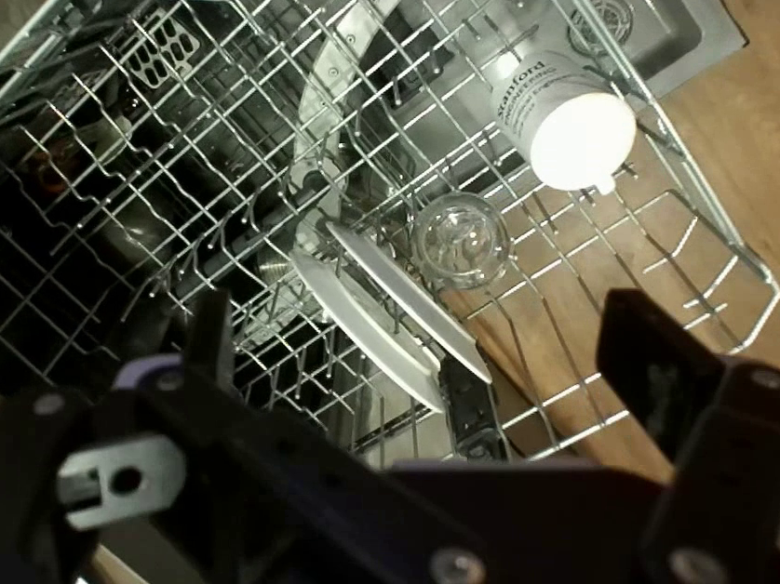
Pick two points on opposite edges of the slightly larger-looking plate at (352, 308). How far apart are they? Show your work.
Real size ~ 18.4 cm
Edges: (294, 251), (443, 400)
Size in pixels = sqrt((443 - 294)**2 + (400 - 251)**2) = 211 px
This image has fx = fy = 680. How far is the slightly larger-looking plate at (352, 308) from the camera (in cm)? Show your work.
Distance = focal length * real size / size in pixels = 680 * 18.4 / 211 = 59.3 cm
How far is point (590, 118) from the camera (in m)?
0.508
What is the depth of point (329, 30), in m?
0.612
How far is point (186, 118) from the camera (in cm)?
68.8
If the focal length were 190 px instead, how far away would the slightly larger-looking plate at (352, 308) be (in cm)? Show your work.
Distance = focal length * real size / size in pixels = 190 * 18.4 / 211 = 16.6 cm
